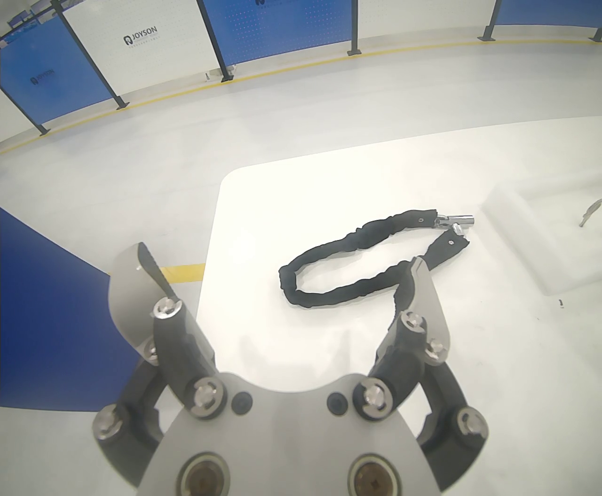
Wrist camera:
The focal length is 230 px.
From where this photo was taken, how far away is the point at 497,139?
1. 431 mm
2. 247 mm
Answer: 1
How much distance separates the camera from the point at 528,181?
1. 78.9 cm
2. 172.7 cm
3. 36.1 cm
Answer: 3
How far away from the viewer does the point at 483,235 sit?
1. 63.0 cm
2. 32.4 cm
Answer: 2
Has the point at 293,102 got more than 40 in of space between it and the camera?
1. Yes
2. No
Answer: 1
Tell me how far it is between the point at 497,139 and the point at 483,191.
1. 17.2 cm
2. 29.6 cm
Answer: 1
